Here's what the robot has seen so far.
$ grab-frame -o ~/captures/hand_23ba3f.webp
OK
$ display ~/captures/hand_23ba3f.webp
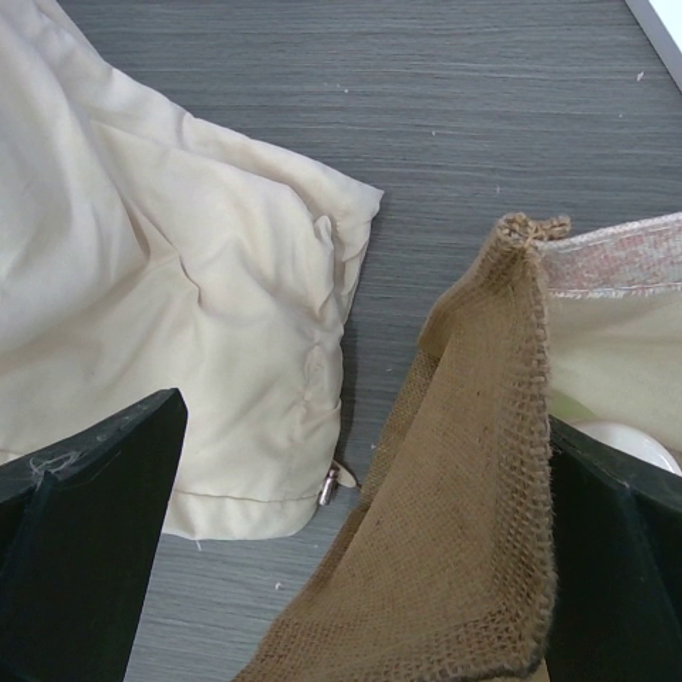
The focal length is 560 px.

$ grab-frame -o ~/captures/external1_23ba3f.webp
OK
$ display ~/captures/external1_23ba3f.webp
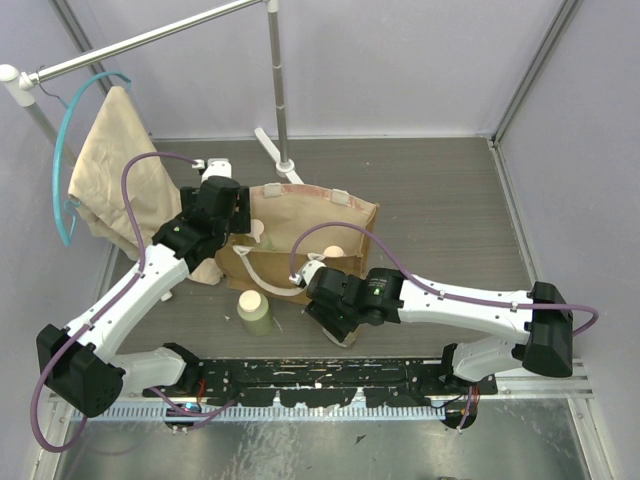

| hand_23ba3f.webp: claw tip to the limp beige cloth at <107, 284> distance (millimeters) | 188 |
